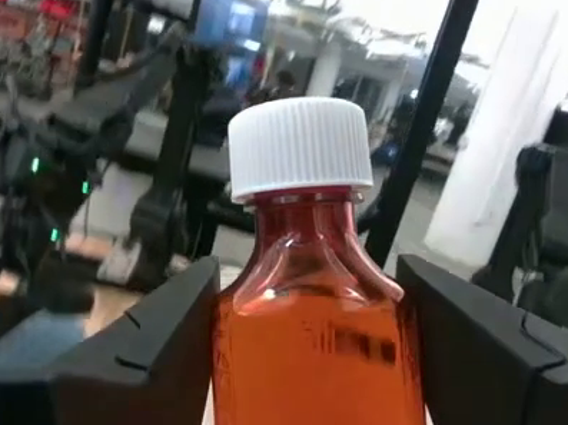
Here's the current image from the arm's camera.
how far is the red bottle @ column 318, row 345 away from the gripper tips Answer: 0.030 m
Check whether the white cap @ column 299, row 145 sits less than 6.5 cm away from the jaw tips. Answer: Yep
